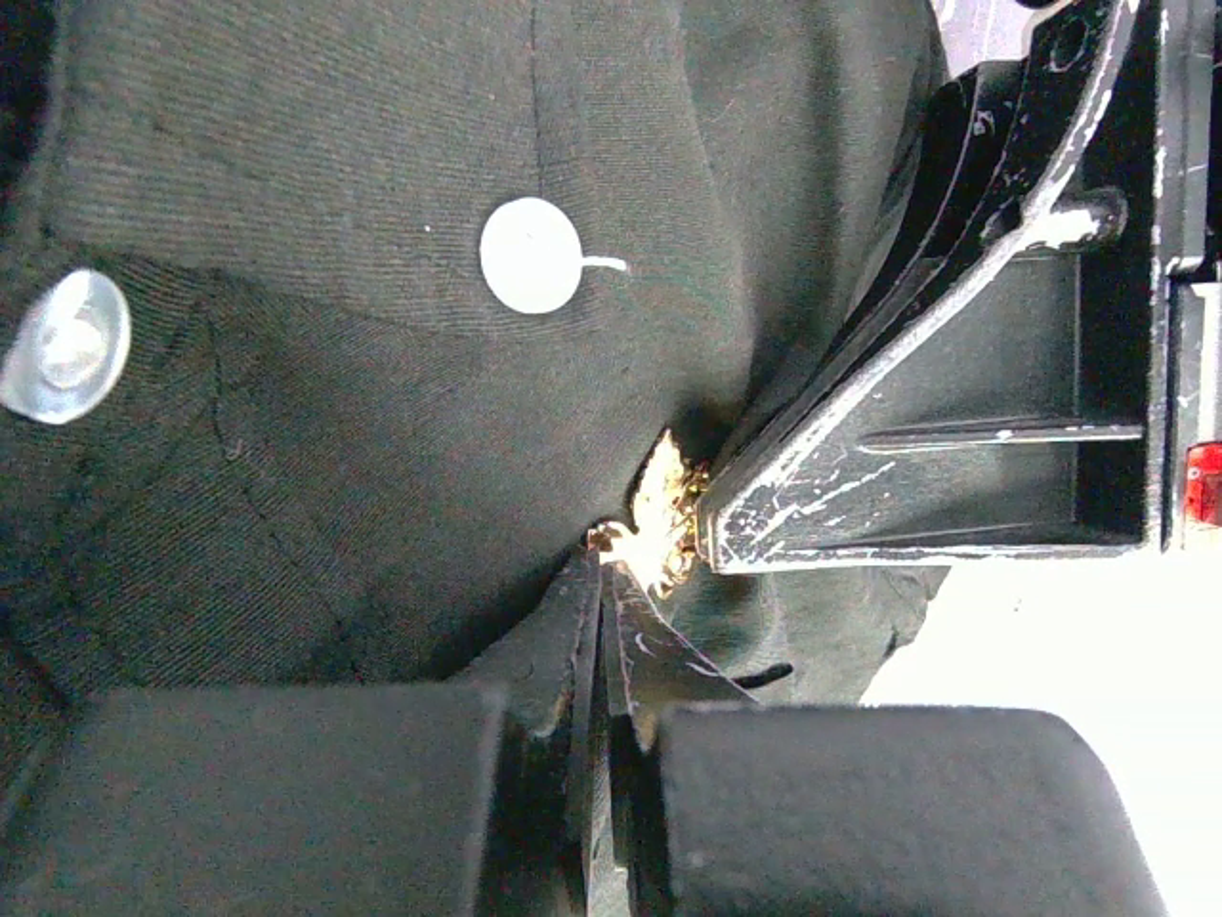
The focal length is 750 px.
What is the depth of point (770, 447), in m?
0.142
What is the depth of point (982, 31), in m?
0.226
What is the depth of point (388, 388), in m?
0.092
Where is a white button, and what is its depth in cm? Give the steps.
Pixel: (65, 358)
Opposite edges: (38, 418), (105, 277)
Size in the image = sqrt((105 - 38)**2 + (418 - 277)**2) = 156 px
Physical size ~ 1.1 cm
Distance from the camera = focal length * physical size / size in the image = 750 * 1.1 / 156 = 5.3 cm
